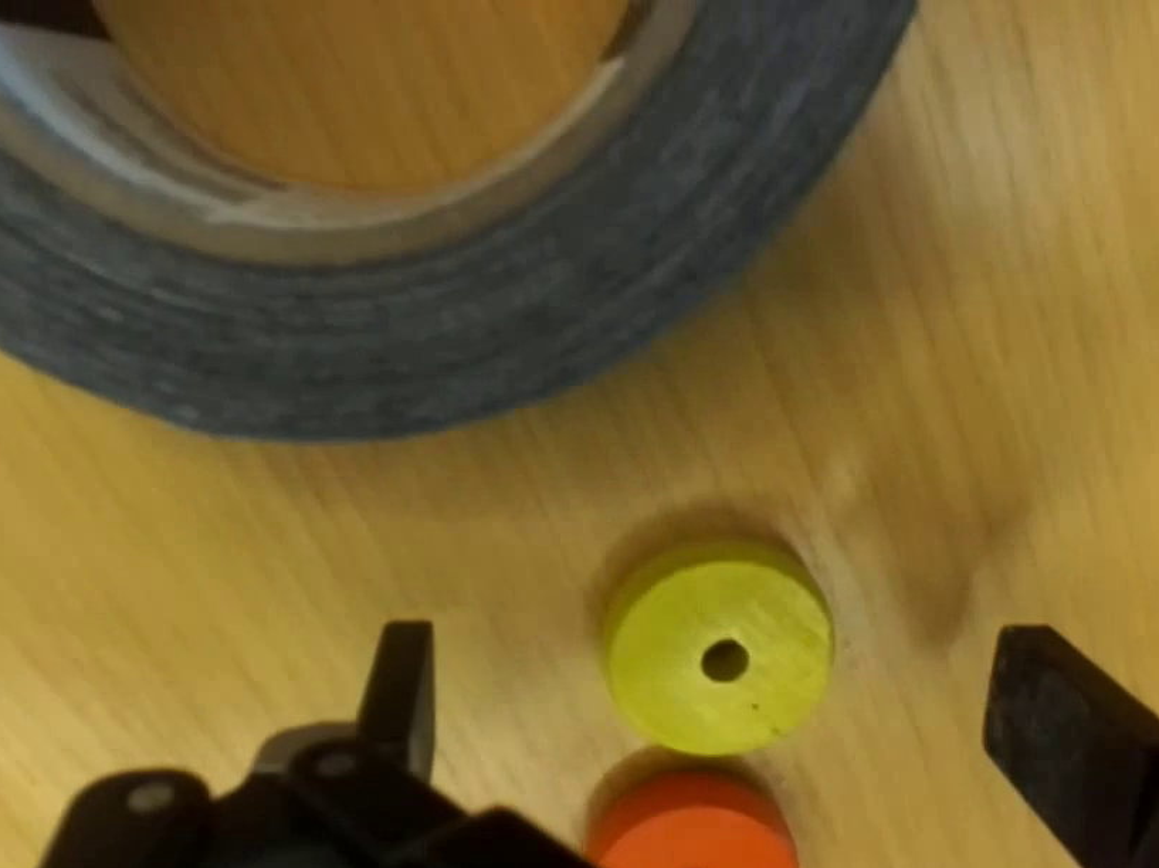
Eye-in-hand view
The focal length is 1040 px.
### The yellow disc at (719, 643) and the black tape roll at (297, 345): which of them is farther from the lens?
the yellow disc

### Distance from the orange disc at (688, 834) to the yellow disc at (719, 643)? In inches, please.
1.4 inches

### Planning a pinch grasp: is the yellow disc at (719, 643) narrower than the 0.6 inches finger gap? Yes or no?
no

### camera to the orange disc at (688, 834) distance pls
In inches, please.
7.0 inches

